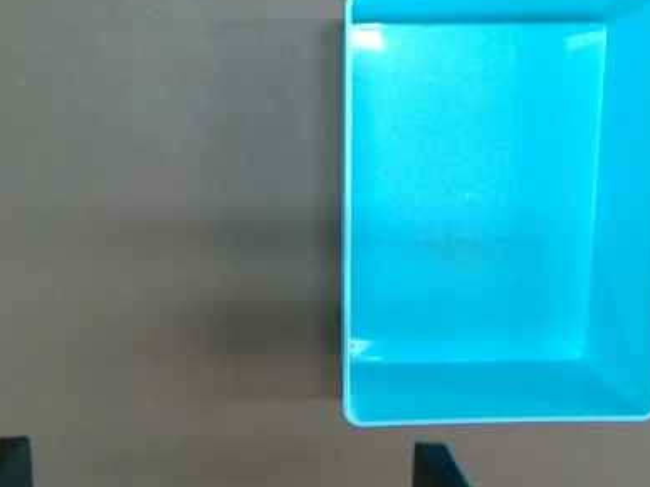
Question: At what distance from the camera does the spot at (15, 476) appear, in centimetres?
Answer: Roughly 13.9 cm.

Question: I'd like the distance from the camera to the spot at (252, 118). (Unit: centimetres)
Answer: 54.1 cm.

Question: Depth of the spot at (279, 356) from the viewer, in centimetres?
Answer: Around 58.2 cm.

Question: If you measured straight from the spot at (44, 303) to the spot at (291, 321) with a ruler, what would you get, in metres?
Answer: Roughly 0.218 m.

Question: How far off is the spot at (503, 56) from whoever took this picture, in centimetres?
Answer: About 54.8 cm from the camera.

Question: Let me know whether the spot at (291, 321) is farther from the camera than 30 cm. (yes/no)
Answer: yes

